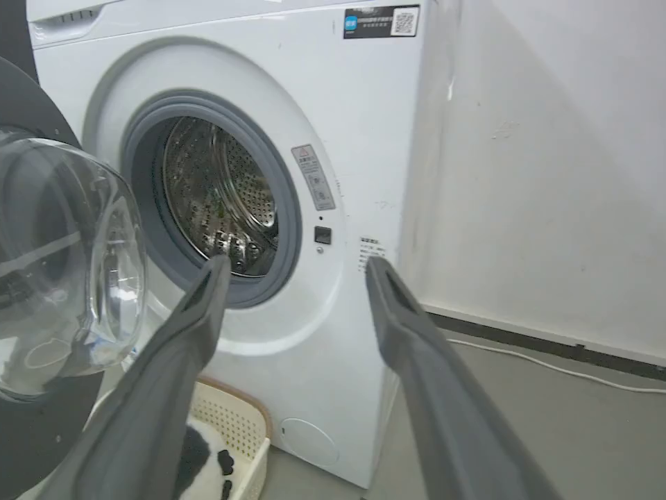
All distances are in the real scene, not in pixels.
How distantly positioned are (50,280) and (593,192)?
942 millimetres

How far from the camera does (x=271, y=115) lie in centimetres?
38.6

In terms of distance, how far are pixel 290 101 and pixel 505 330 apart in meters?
0.844

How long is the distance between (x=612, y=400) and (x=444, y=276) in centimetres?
44.2

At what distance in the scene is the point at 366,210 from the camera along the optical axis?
374 mm

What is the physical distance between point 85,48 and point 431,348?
1.944 ft

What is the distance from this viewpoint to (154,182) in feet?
1.875

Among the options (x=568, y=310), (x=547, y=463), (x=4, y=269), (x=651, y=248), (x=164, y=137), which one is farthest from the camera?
(x=568, y=310)

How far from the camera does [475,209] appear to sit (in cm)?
85.0

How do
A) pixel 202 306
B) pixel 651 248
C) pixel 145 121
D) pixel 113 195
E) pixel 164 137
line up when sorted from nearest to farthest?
pixel 202 306 → pixel 113 195 → pixel 145 121 → pixel 164 137 → pixel 651 248

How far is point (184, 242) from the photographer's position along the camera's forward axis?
2.034 feet

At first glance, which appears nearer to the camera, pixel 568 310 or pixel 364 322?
pixel 364 322

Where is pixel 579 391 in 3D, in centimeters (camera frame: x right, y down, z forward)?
(56.0, 32.3, 83.4)

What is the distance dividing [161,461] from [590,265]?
3.168 ft

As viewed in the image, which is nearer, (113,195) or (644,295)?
(113,195)

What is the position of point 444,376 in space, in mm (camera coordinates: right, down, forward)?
(23, 26, 73)

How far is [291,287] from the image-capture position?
1.582 ft

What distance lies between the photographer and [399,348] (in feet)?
0.281

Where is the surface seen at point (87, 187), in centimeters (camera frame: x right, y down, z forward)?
(-27.4, -7.1, 34.6)

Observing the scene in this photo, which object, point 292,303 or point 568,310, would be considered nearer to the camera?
point 292,303

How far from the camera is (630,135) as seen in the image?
2.288 feet

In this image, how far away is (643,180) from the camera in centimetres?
72.1

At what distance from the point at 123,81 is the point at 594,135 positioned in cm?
85.4
